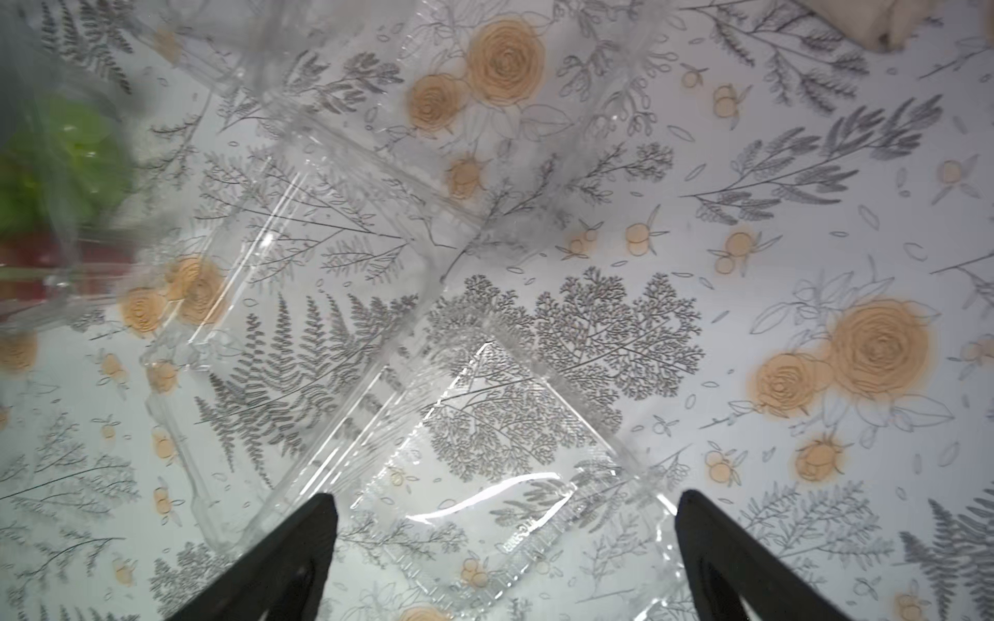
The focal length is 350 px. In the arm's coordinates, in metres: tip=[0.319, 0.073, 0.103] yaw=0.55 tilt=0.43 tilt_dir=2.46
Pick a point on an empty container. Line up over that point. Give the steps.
Empty container: pixel (485, 429)
Going straight down, the gripper lands at: (528, 402)
Gap right in the picture ≈ -0.024 m
Gap up in the picture ≈ -0.016 m
Picture right, in the arm's axes = (cos(yaw), sin(yaw)) = (cos(0.55), sin(0.55)) = (0.853, 0.523)
Picture up, in the arm's axes = (-sin(yaw), cos(yaw)) = (-0.523, 0.853)
Move = gap right × picture right + gap up × picture up = -0.024 × (0.853, 0.523) + (-0.016) × (-0.523, 0.853) = (-0.012, -0.026) m
Target = tip + move = (0.319, 0.073) + (-0.012, -0.026) = (0.307, 0.047) m
Length of the move = √((-0.012)² + (-0.026)²) = 0.029 m
Lined up already (within 0.02 m)? 0.029 ≥ 0.02, so no
